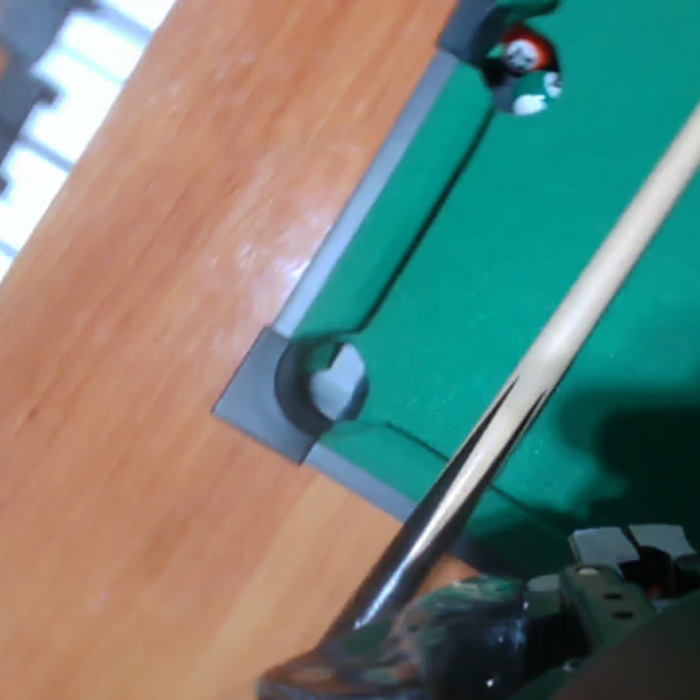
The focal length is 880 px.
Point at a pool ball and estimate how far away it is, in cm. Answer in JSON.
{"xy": [527, 55], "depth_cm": 36.6}
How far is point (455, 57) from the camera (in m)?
0.33
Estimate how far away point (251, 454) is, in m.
0.40
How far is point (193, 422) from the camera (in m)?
0.40
